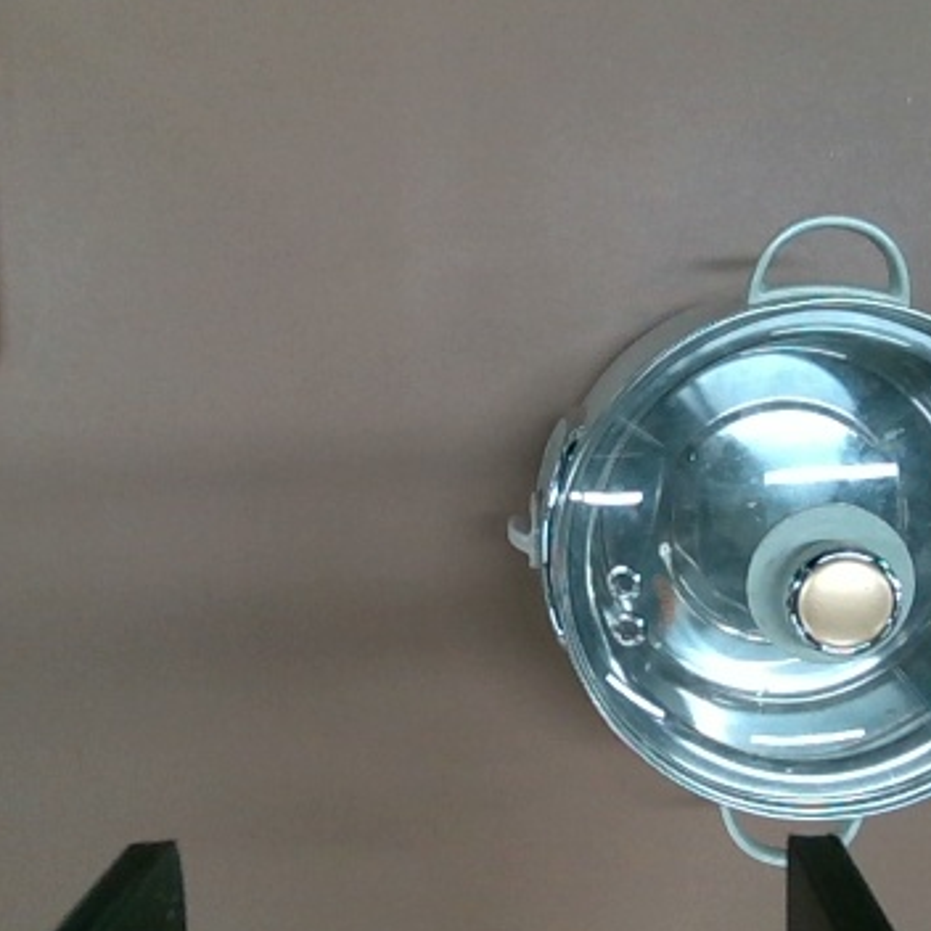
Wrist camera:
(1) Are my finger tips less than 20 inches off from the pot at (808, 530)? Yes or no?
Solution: yes
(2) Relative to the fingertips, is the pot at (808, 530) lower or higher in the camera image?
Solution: higher
